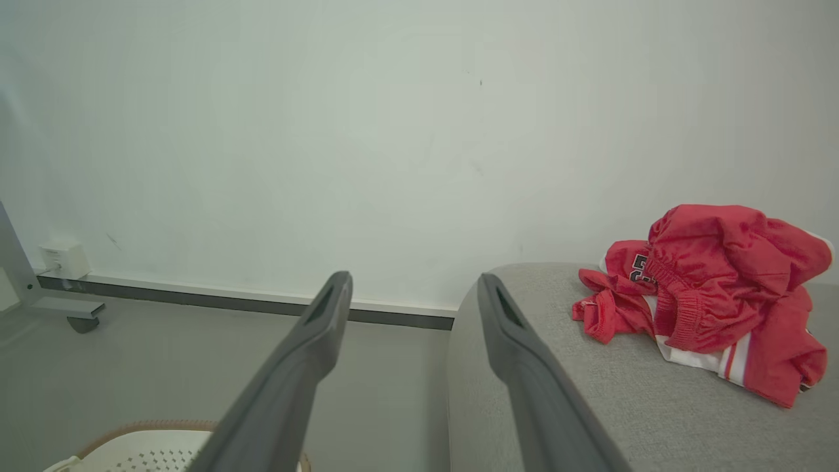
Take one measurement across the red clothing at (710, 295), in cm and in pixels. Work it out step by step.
Physical size: about 15.1 cm
Endpoints: (686, 364), (742, 207)
Apparent size = sqrt((742 - 686)^2 + (364 - 207)^2) = 167 px
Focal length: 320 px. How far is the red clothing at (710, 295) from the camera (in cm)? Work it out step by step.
Distance = focal length * physical size / apparent size = 320 * 15.1 / 167 = 28.9 cm
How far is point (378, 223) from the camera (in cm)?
74.8
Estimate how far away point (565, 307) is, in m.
0.385
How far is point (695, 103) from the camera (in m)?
0.593
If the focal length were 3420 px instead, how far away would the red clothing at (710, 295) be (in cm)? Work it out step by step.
Distance = focal length * physical size / apparent size = 3420 * 15.1 / 167 = 309.2 cm
